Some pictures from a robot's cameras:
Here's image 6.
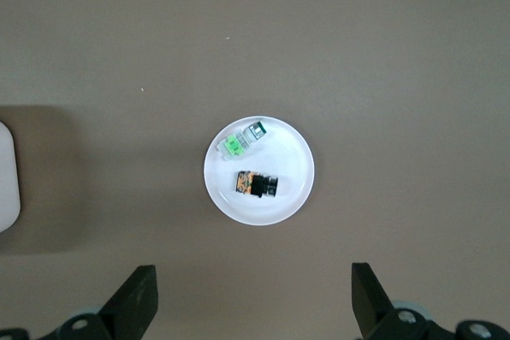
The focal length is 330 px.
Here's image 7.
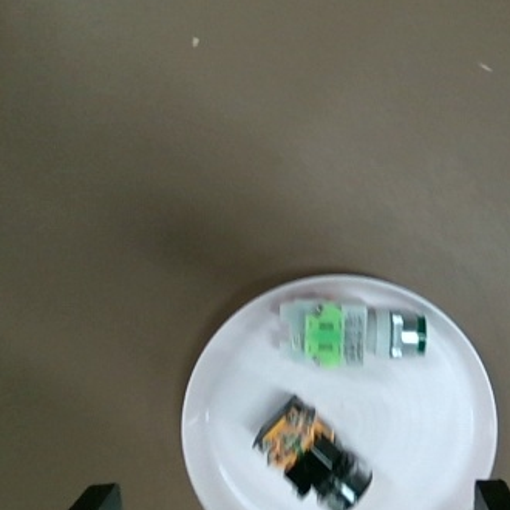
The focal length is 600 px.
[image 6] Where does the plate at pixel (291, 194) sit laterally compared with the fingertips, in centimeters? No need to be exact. 4 to the right
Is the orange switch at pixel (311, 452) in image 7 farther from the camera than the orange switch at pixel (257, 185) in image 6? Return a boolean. False
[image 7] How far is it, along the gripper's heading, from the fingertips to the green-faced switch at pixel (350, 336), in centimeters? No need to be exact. 17
